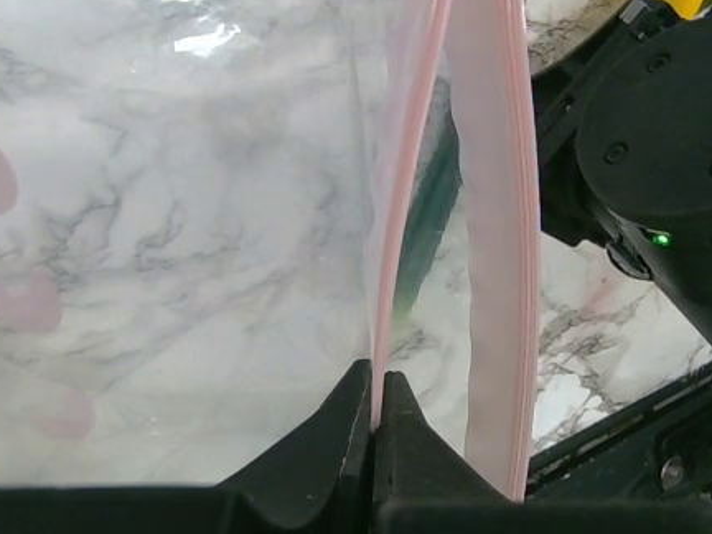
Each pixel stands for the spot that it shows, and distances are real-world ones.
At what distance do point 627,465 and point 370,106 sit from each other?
34.8 centimetres

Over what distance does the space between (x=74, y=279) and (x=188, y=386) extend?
0.071 metres

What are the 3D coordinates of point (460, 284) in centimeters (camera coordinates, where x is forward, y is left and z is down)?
(37.9, -6.2, 1.0)

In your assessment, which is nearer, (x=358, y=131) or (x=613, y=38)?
(x=613, y=38)

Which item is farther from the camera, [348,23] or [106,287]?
[348,23]

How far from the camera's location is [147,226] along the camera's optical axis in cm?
29.2

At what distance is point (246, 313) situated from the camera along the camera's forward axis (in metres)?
0.319

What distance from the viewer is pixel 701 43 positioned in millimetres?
159

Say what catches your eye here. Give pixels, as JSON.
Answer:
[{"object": "clear zip-top bag", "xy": [119, 149]}, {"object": "zipper", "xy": [498, 198]}]

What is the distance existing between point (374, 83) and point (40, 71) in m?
0.151

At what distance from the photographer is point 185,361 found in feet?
1.012

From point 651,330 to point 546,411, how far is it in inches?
4.53

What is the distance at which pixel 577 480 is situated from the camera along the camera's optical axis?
1.510 ft

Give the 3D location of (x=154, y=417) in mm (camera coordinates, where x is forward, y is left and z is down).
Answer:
(305, 94, 71)

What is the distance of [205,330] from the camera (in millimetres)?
311

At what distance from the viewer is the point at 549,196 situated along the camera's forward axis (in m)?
0.272

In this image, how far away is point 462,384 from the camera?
0.391 meters

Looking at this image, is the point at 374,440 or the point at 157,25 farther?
the point at 157,25
